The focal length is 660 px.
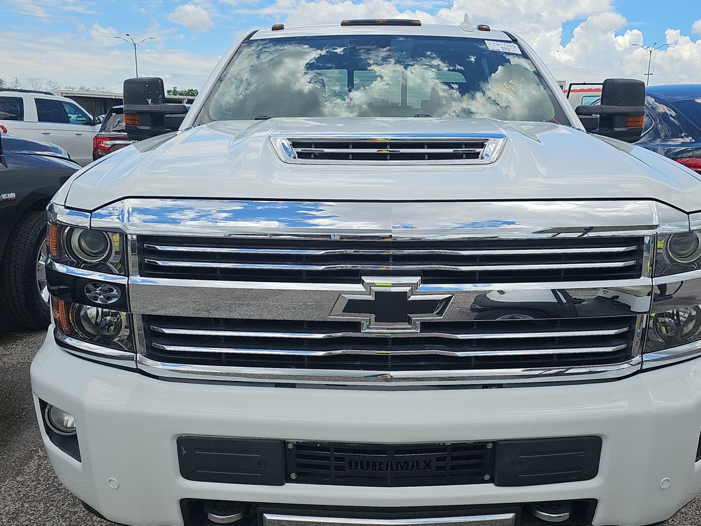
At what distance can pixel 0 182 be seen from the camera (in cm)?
418

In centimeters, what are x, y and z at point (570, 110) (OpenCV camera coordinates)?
(99, -68, 290)

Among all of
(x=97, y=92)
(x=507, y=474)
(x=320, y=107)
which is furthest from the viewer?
(x=97, y=92)

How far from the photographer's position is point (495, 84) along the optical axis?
301 centimetres

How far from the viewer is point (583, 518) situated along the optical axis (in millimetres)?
1736

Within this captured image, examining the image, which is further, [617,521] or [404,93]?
[404,93]

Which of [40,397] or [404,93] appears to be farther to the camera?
[404,93]

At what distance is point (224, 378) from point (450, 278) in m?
0.65

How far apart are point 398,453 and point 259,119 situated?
1629mm

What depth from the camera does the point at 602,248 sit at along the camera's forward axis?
5.48ft

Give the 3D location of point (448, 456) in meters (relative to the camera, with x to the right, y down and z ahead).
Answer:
(0.25, 0.49, 1.67)

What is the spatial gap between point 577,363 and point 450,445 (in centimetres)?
41

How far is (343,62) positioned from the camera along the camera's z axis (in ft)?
10.1

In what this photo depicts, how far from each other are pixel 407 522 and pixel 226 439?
19.8 inches

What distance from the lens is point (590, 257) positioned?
1682mm

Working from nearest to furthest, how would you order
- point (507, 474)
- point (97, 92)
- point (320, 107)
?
point (507, 474)
point (320, 107)
point (97, 92)

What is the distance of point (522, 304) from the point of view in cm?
167

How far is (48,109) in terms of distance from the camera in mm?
12455

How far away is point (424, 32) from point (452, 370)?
2.23 m

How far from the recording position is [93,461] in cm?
176

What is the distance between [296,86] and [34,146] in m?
2.78

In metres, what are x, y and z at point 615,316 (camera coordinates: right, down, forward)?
(0.70, 0.14, 1.70)

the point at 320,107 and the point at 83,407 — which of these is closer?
the point at 83,407
